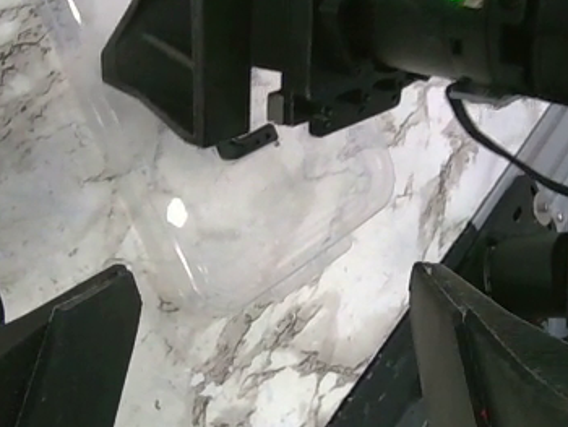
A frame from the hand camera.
depth separation the spot at pixel column 555, row 349 to the spot at pixel column 299, row 15 ... 7.8 centimetres
depth separation the spot at pixel column 30, row 408 to the spot at pixel column 555, row 276 ... 34.0 centimetres
depth separation the spot at pixel column 512, row 21 to the spot at pixel column 142, row 215 ... 17.0 centimetres
